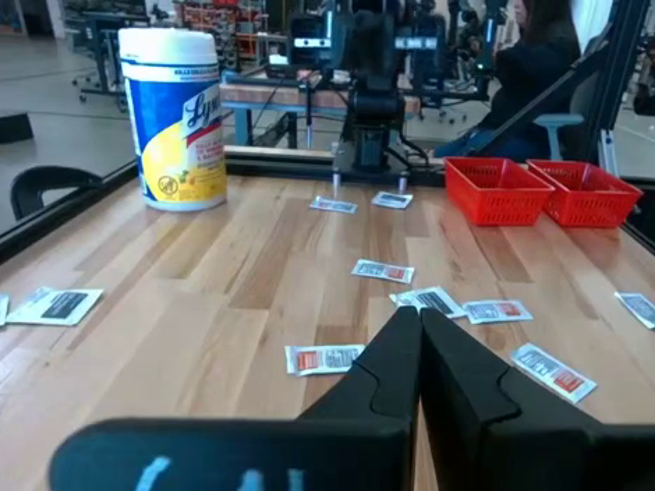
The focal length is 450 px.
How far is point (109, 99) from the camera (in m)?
4.816
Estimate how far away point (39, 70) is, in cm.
528.6
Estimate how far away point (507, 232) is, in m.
0.599
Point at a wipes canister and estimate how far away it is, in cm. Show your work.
Pixel: (167, 56)
Edge pixels: (166, 29), (181, 210)
Size in pixels = √((181 − 166)² + (210 − 29)²) = 182 px
True size ≈ 21.0 cm
Distance from the camera = focal length × true size / size in pixels = 450 × 21.0 / 182 = 51.9 cm
